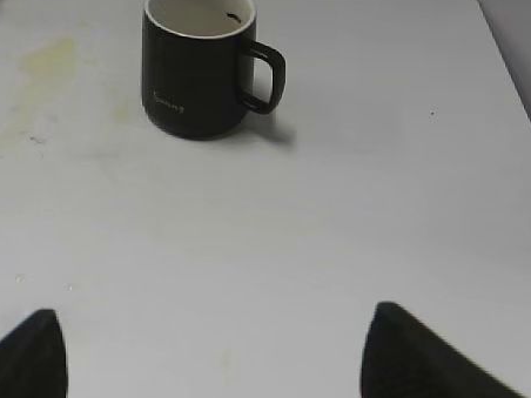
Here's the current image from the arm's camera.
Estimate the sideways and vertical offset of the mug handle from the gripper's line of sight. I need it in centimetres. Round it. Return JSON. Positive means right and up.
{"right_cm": 3, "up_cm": 2}

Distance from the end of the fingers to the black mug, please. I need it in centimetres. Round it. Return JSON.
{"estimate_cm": 31}

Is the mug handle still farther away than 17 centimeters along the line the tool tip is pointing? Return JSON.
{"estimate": true}

